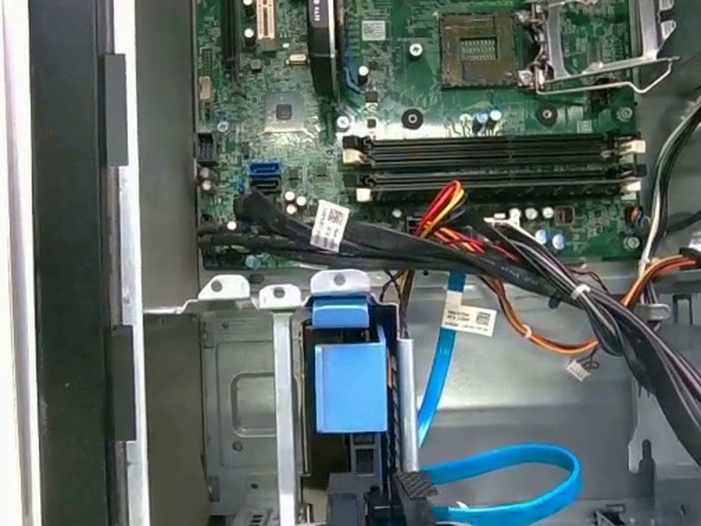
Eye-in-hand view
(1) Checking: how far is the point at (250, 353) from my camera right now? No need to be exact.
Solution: 31 cm or so.
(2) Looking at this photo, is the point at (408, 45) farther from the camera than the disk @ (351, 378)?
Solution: Yep
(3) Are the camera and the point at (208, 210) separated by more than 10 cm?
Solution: Yep
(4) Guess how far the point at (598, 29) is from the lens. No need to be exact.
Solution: Roughly 31 cm.
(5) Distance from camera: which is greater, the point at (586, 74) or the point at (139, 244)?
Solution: The point at (586, 74) is the more distant one.
